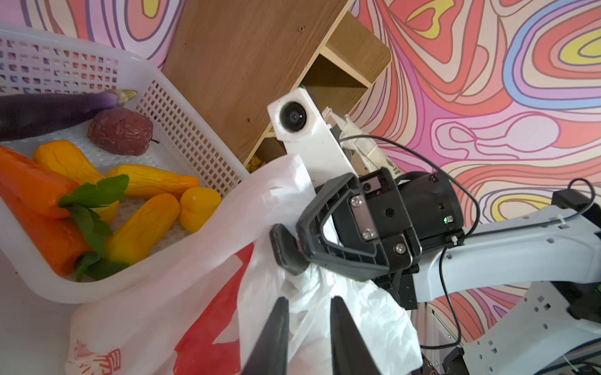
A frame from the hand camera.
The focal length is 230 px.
Please report the distance between the lens and the eggplant @ (41, 111). (Unit: mm) No need to be exact. Leave out the unit. 316
which of the white basket @ (177, 119) and point (445, 271) does the camera see from farther away white basket @ (177, 119)
Determine whether point (229, 10) or point (386, 86) is closer to the camera. point (229, 10)
What distance is point (415, 28) from the camera at? (Unit: mm) No need to be exact. Leave out the unit. 596
Could you estimate how far point (191, 148) is from the camera? (Unit: mm) No need to be exact. Leave out the unit. 422
Tell me by how much point (255, 78) is farther from the camera than point (38, 239). (Unit: mm) No need to be exact. Leave out the unit. 121
Work out how far the eggplant @ (41, 111) is from the white basket @ (177, 119). (Unit: mm) No need to be exact. Leave out the unit. 162
Length of the straight line joining point (445, 271) and point (386, 86)? (Unit: mm) No need to be exact. Leave out the unit. 552
